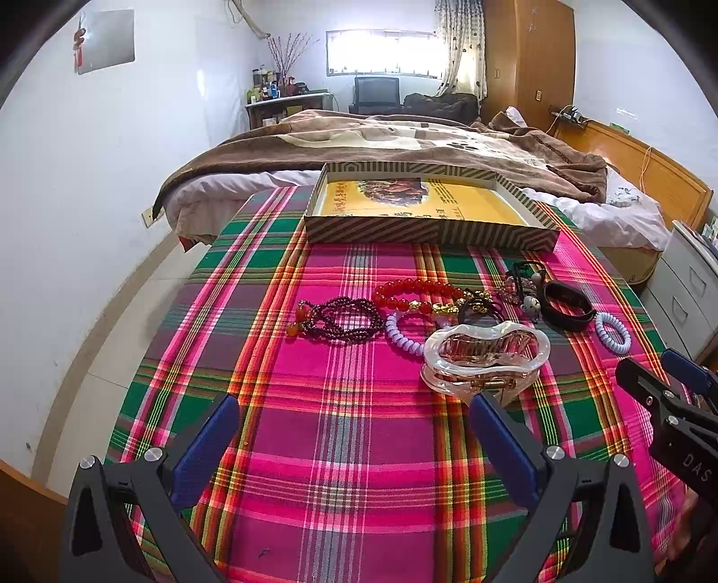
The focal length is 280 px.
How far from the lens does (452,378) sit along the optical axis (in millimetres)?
158

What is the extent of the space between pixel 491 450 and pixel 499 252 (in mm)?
272

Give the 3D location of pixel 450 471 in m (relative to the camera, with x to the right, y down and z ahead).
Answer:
(0.056, 0.093, 0.137)

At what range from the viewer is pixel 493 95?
63.89 inches

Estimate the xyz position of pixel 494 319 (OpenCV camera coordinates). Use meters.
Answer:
(0.122, 0.005, 0.221)

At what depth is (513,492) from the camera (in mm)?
63

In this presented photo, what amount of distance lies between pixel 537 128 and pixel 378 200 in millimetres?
2074

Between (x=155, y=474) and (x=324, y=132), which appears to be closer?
(x=155, y=474)

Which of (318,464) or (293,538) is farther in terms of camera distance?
(318,464)

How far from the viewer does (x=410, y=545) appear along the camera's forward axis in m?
0.11

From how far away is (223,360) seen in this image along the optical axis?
0.20m

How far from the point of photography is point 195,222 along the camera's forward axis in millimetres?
644

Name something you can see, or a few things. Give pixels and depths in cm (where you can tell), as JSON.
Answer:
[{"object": "dark red bead bracelet", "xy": [343, 319]}, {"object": "black wristband", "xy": [567, 305], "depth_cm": 22.9}, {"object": "shallow striped box", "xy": [426, 231], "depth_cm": 28.9}]

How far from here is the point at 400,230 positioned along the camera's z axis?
29.0cm

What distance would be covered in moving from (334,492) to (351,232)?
0.25 m

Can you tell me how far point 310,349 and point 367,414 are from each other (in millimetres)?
67

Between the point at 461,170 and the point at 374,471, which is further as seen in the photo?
the point at 461,170

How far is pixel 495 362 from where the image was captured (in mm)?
181
